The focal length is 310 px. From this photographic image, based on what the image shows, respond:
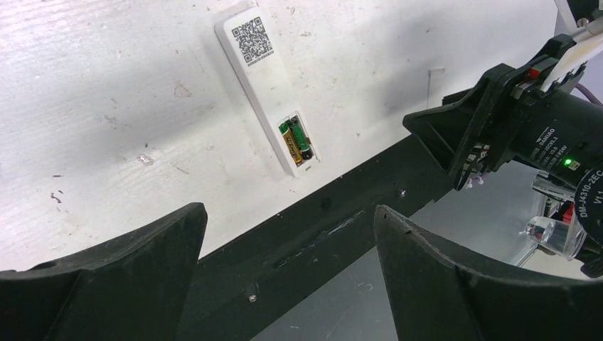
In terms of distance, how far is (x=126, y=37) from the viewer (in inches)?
8.11

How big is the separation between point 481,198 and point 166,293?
60.9 cm

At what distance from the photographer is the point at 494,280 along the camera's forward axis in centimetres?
6.1

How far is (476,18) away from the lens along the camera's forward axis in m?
0.403

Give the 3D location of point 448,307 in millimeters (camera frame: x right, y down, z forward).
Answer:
(37, 33, 76)

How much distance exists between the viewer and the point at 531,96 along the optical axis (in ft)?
0.700

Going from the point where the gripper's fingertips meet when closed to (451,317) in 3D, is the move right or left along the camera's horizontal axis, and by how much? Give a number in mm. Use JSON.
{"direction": "right", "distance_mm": 42}

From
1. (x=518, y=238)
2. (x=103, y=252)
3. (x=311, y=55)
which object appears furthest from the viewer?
(x=518, y=238)

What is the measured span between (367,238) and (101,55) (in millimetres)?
352

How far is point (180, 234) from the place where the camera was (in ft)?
0.397

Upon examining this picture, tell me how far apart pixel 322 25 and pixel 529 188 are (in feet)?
2.217

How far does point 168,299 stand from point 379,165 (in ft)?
1.046

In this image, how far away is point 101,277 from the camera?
0.073 m

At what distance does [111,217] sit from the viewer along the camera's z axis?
0.235 meters

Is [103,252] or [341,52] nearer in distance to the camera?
[103,252]

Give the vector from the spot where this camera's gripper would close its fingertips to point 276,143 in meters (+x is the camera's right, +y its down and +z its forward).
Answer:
(-0.015, -0.045, 0.127)

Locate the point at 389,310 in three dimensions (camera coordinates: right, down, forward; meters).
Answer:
(0.150, 0.229, 0.513)

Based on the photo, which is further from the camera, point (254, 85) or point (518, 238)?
point (518, 238)

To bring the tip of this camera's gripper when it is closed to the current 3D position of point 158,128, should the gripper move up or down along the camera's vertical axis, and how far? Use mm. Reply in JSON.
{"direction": "up", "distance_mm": 52}

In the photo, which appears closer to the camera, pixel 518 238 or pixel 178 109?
pixel 178 109

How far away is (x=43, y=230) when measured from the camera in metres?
0.213

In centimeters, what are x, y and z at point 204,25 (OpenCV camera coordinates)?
(-7.2, -11.2, 23.0)

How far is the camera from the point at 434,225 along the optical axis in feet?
1.663

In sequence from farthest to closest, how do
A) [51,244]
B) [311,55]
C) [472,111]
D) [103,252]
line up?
[311,55] → [472,111] → [51,244] → [103,252]

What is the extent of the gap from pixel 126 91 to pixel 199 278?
0.585ft

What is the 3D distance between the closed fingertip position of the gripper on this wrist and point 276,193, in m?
0.166

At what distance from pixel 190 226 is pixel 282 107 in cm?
15.9
